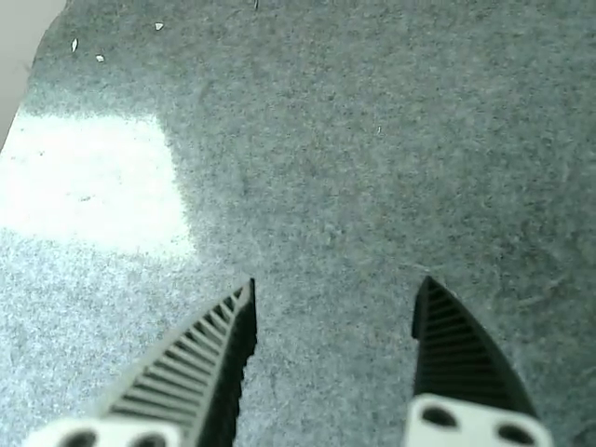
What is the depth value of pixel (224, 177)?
31.6 centimetres.

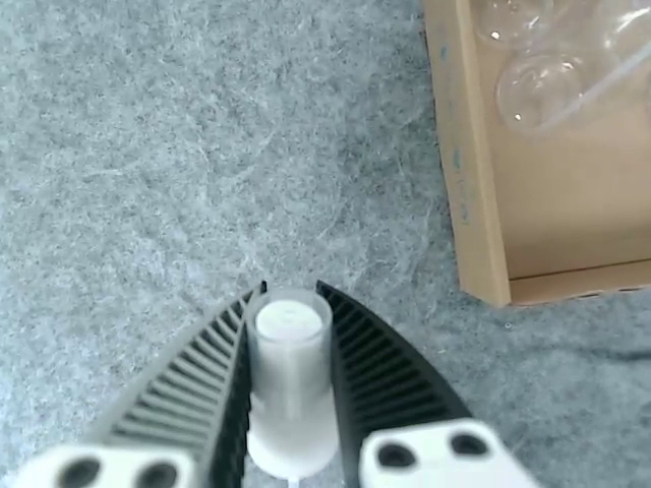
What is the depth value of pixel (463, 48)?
19.7 centimetres.

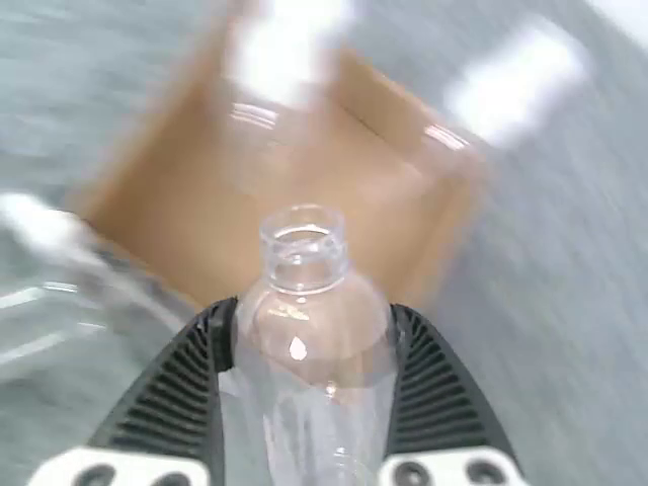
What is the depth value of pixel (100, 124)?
27.2 centimetres.

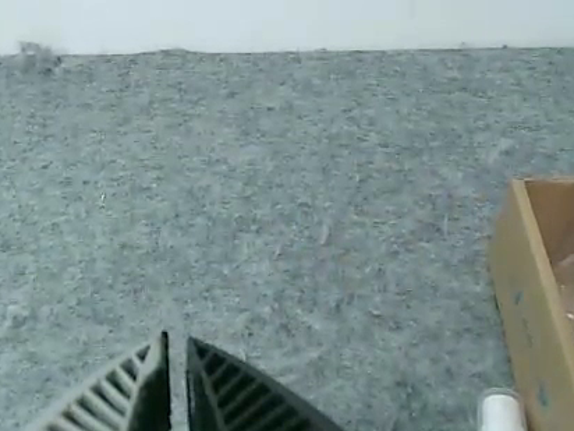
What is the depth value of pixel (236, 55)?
50.0 centimetres.

